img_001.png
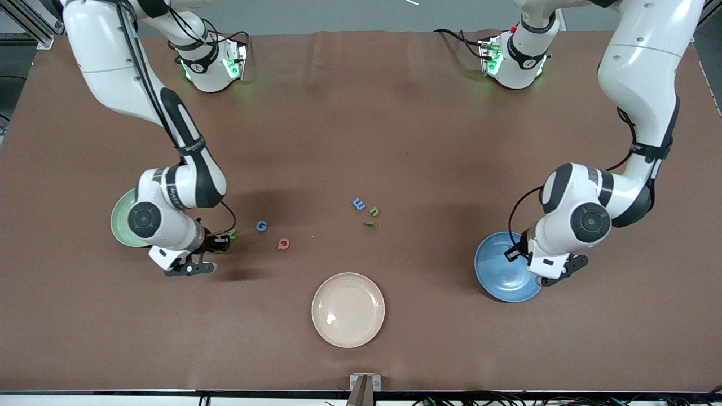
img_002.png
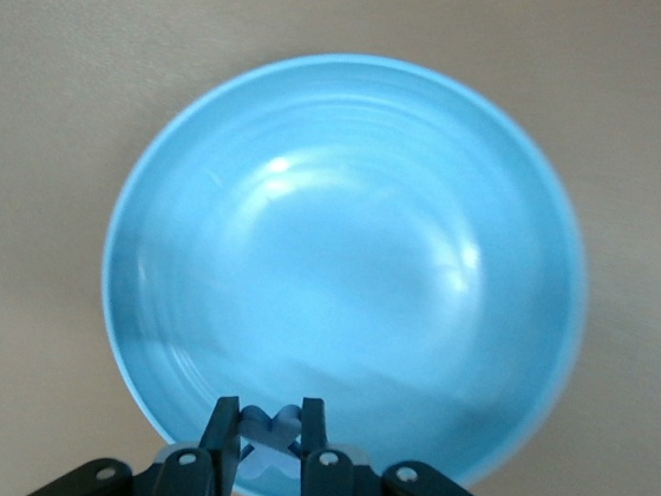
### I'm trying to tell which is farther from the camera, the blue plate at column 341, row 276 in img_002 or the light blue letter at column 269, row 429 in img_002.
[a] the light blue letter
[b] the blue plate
[b]

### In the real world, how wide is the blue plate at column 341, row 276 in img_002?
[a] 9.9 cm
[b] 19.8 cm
[b]

